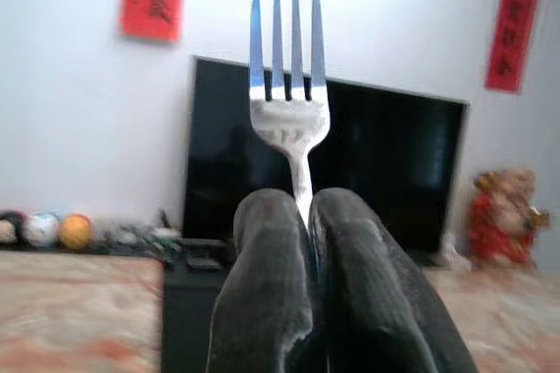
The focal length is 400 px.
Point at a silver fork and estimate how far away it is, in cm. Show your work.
Pixel: (293, 126)
Edge pixels: (250, 108), (328, 103)
Span in pixels = √((328 − 250)² + (108 − 103)²) = 78 px
Actual span ≈ 2.4 cm
Distance from the camera = focal length × actual span / span in pixels = 400 × 2.4 / 78 = 12.3 cm
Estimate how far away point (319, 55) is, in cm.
13.2
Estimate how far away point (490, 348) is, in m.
0.57
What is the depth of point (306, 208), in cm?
10.4
